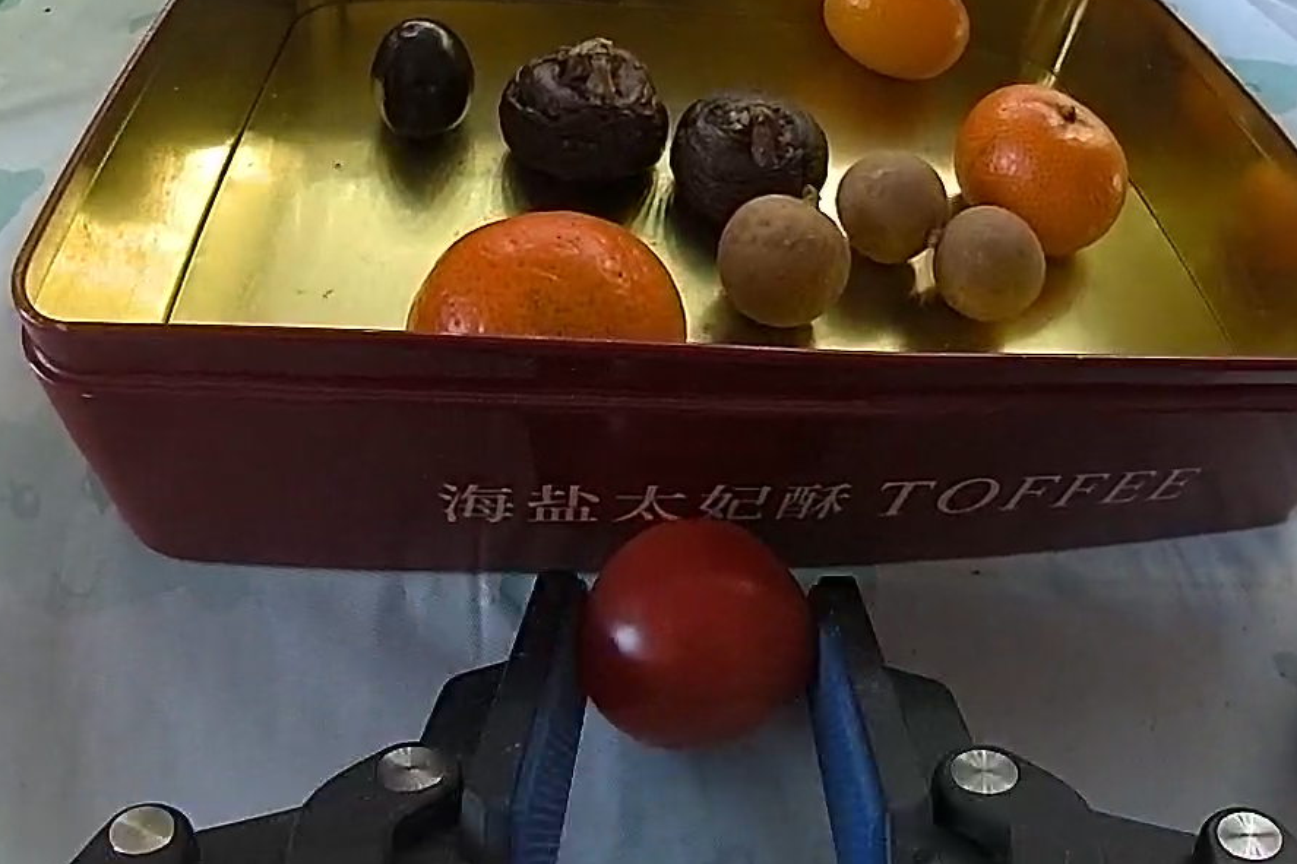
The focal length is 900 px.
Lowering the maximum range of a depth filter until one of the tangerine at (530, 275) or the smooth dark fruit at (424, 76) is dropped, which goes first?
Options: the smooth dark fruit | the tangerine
the smooth dark fruit
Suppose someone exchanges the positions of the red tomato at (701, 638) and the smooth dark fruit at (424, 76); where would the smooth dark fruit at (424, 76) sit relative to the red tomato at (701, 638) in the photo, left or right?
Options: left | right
right
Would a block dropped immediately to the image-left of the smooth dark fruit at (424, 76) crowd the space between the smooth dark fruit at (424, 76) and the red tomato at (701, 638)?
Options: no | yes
no
